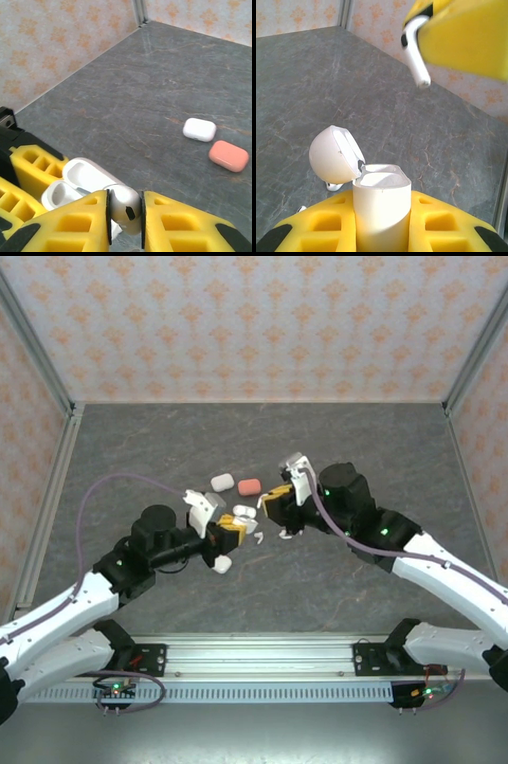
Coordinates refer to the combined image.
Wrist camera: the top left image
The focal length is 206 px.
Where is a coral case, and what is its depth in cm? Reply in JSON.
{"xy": [228, 156], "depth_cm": 34.8}
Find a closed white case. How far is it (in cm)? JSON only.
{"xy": [199, 129], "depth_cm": 39.3}
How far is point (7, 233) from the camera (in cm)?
12.0
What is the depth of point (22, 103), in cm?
69.2
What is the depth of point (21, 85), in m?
0.660
